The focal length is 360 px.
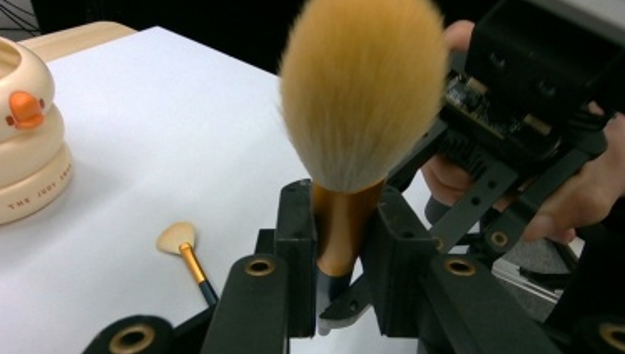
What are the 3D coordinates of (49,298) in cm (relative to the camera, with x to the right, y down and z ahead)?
(-15.9, 7.3, 21.2)

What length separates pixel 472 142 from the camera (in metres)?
0.153

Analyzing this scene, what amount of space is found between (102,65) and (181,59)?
9.2 cm

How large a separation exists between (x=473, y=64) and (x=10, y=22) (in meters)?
1.379

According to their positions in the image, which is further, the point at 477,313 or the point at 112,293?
the point at 112,293

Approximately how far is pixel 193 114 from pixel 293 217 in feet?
1.088

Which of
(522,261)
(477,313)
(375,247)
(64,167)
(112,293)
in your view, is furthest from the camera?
(522,261)

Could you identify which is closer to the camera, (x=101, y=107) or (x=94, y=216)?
(x=94, y=216)

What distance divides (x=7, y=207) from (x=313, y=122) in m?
0.258

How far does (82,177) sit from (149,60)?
0.212m

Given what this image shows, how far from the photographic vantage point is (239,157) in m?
0.348

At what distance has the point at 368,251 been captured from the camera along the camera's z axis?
0.297 feet

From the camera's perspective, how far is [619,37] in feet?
0.340

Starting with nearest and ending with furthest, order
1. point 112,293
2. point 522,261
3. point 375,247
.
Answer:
point 375,247
point 112,293
point 522,261

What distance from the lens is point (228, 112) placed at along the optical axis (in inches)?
15.74

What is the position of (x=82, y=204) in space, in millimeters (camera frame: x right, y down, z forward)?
(-174, 21, 268)

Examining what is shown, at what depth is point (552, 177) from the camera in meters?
0.135

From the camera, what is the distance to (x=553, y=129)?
0.461 ft

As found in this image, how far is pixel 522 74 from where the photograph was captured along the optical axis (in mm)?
131

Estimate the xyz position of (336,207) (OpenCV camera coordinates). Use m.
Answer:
(0.005, 0.007, 0.082)

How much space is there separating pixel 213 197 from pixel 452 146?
0.207m

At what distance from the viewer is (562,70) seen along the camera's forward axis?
120mm

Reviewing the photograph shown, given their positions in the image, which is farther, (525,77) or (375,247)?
(525,77)
